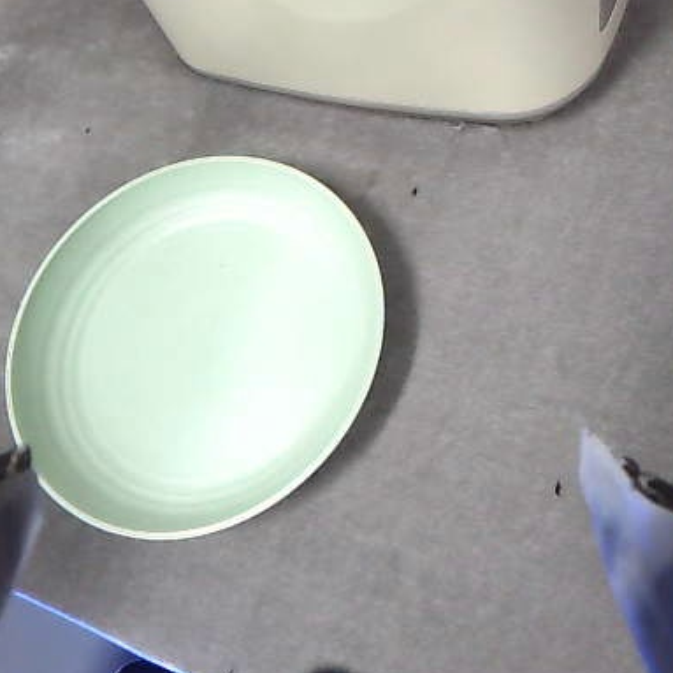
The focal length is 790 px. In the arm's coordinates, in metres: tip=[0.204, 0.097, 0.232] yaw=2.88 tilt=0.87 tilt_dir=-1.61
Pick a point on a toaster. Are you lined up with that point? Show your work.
Toaster: at (477, 6)
Going straight down, the gripper lands at: (450, 618)
Error right in the image ≈ 0.037 m
Error up in the image ≈ 0.222 m
Image right, in the arm's axes = (cos(yaw), sin(yaw)) = (cos(2.88), sin(2.88)) = (-0.966, 0.259)
Image up, in the arm's axes = (-sin(yaw), cos(yaw)) = (-0.259, -0.966)
Move = error right × image right + error up × image up = 0.037 × (-0.966, 0.259) + 0.222 × (-0.259, -0.966) = (-0.093, -0.205) m
New position = tip + move = (0.204, 0.097) + (-0.093, -0.205) = (0.111, -0.108) m
Distance to move = √((-0.093)² + (-0.205)²) = 0.225 m
Lined up (within 0.02 m)? 0.225 ≥ 0.02, so no
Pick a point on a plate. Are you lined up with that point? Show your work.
Plate: at (195, 345)
Going straight down, the gripper lands at: (450, 618)
Error right in the image ≈ -0.118 m
Error up in the image ≈ 0.132 m
Image right, in the arm's axes = (cos(yaw), sin(yaw)) = (cos(2.88), sin(2.88)) = (-0.966, 0.259)
Image up, in the arm's axes = (-sin(yaw), cos(yaw)) = (-0.259, -0.966)
Move = error right × image right + error up × image up = -0.118 × (-0.966, 0.259) + 0.132 × (-0.259, -0.966) = (0.080, -0.158) m
New position = tip + move = (0.204, 0.097) + (0.080, -0.158) = (0.284, -0.061) m
Distance to move = √(0.080² + (-0.158)²) = 0.177 m
Lined up (within 0.02 m)? 0.177 ≥ 0.02, so no
